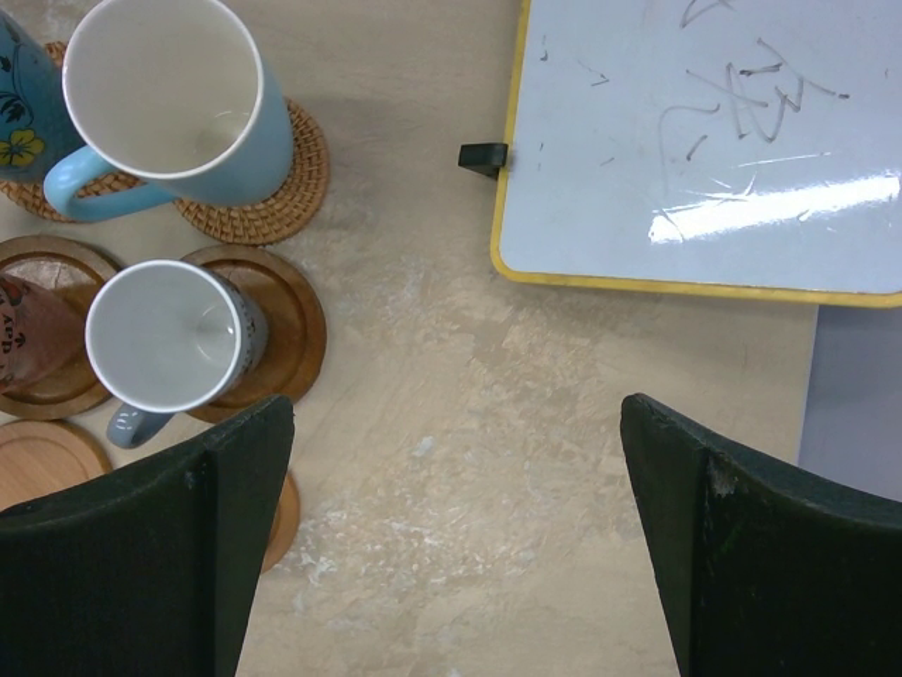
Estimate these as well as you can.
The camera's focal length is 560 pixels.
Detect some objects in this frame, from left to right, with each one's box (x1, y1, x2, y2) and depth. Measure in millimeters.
round wooden coaster: [0, 236, 118, 420], 327 mm
round wooden coaster: [0, 422, 111, 511], 329 mm
blue floral mug: [0, 10, 83, 182], 260 mm
round wooden coaster: [0, 42, 141, 223], 329 mm
brown cup: [0, 274, 85, 392], 276 mm
light blue mug: [44, 0, 293, 221], 287 mm
gray mug: [86, 260, 268, 449], 297 mm
round wooden coaster: [175, 99, 330, 245], 338 mm
round wooden coaster: [183, 245, 327, 423], 336 mm
whiteboard with yellow frame: [492, 0, 902, 306], 265 mm

